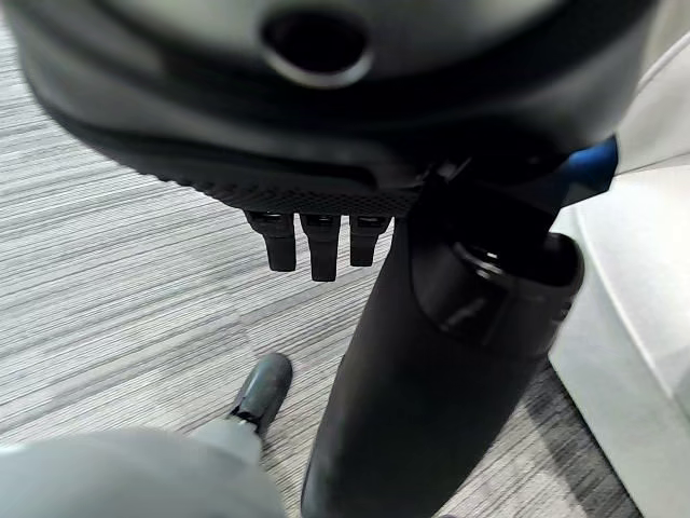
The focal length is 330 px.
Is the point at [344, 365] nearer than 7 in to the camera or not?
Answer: Yes
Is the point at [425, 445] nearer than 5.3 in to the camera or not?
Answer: Yes
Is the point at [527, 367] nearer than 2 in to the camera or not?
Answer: No
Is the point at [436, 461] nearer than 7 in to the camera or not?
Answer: Yes
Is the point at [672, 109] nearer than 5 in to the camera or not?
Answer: No
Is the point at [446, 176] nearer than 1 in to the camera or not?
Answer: No
